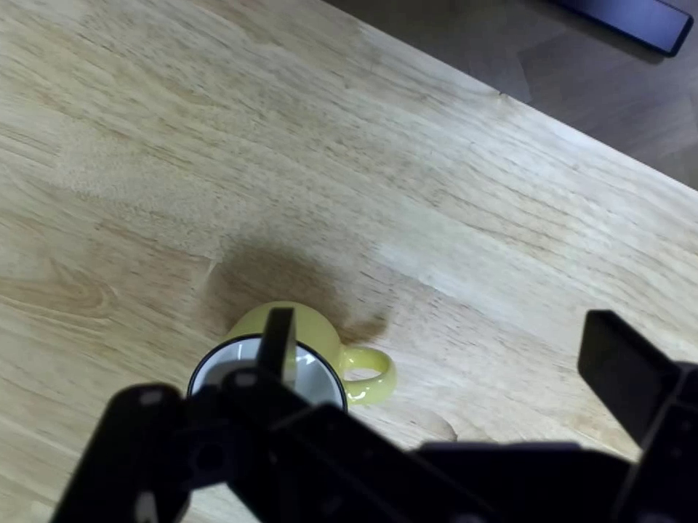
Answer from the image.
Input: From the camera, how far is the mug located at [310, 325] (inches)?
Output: 14 inches.
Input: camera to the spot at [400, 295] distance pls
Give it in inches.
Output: 15 inches.
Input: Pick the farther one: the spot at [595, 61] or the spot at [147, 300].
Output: The spot at [595, 61].
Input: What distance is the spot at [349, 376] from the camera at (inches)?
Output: 15 inches.
